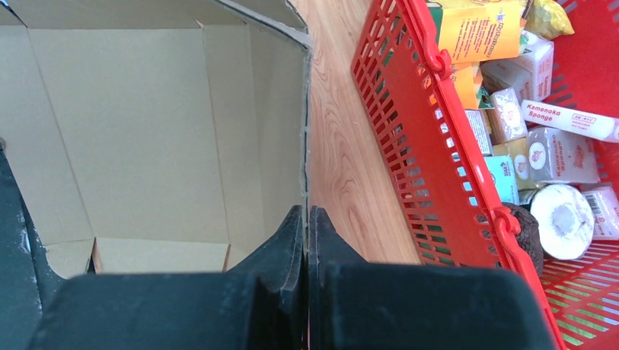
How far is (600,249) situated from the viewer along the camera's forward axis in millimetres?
453

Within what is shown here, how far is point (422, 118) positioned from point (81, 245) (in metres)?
0.45

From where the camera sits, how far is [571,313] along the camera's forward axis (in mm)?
344

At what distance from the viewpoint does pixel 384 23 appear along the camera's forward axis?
36.7cm

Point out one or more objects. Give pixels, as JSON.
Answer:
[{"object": "upright wall", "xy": [305, 146]}]

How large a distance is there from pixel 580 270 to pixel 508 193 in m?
0.13

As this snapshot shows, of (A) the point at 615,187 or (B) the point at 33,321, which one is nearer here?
(B) the point at 33,321

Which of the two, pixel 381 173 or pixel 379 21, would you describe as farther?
pixel 381 173

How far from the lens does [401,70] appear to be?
1.203ft

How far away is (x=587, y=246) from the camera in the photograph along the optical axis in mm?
435

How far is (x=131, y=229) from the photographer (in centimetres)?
39.8

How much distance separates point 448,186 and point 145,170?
0.33 meters

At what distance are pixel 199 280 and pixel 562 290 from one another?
19.25 inches

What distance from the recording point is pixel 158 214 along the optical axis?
382 millimetres

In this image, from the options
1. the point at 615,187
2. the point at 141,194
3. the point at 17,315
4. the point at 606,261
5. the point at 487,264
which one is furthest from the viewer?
the point at 615,187

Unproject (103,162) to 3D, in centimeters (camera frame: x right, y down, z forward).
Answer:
(-22.3, -1.4, 35.0)

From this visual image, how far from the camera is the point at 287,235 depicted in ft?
0.34

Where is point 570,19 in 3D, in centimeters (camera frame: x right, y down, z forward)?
(35.5, -21.2, 44.3)
